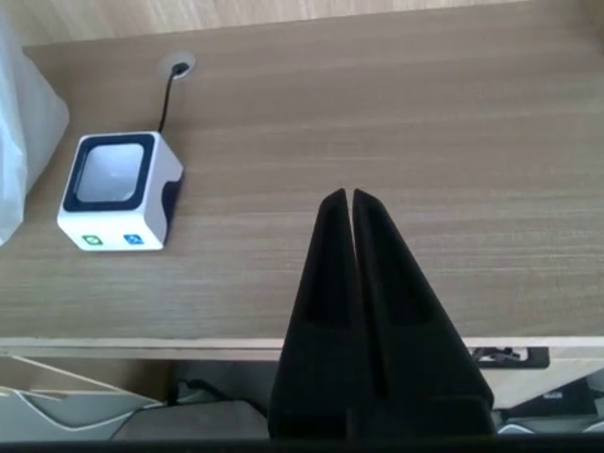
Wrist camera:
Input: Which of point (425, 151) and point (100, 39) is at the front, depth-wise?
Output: Point (425, 151)
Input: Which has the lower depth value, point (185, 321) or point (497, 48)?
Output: Point (185, 321)
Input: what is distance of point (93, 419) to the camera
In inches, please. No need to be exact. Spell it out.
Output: Forty-three inches
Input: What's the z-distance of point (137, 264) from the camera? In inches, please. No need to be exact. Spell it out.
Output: Seventeen inches
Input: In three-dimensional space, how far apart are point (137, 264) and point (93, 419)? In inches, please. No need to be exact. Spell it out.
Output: Thirty-five inches
